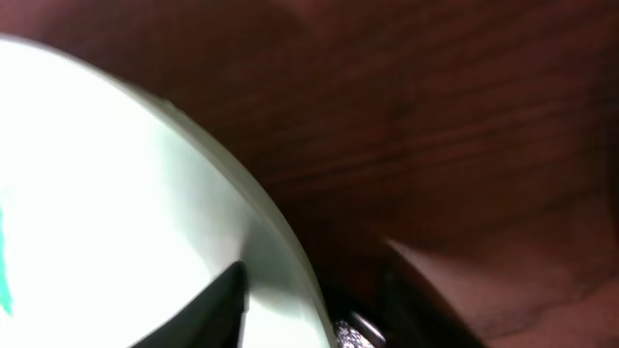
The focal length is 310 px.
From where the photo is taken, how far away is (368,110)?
104 mm

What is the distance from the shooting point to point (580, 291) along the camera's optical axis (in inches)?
3.84

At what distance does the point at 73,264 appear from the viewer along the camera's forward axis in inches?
5.07

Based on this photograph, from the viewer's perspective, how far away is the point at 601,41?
87 millimetres

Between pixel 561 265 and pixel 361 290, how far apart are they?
6.4 cm

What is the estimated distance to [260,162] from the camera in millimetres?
115

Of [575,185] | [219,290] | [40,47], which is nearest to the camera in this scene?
[219,290]

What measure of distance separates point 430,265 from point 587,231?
0.047 m

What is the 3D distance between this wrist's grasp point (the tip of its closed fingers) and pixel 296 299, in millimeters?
10

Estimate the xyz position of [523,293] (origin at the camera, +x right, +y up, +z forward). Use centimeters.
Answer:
(7.1, -3.9, 10.1)

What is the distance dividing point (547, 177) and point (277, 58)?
9.4cm

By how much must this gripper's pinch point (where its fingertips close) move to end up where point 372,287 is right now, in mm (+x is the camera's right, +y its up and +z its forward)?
(24, -6, 17)

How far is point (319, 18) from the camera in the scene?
10.4cm

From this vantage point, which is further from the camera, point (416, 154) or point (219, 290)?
point (416, 154)

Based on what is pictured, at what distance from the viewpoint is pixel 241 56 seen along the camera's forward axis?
0.111m

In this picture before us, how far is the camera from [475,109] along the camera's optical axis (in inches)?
3.81

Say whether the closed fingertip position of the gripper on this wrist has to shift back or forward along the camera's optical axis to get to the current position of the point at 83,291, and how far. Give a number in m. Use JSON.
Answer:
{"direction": "forward", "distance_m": 0.033}

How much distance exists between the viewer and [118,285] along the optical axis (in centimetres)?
12.5

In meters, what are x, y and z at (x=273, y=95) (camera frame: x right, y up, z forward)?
(-0.012, 0.027, 0.111)

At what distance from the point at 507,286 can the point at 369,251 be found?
0.045 metres

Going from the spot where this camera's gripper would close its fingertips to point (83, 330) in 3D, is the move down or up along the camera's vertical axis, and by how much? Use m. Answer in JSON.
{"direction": "down", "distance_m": 0.032}

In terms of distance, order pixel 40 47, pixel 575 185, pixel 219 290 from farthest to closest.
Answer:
pixel 40 47 > pixel 575 185 > pixel 219 290

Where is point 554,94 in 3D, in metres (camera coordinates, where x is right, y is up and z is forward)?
(0.073, 0.023, 0.091)

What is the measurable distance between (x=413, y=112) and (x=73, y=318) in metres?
0.159

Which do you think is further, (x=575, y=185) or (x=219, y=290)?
(x=575, y=185)
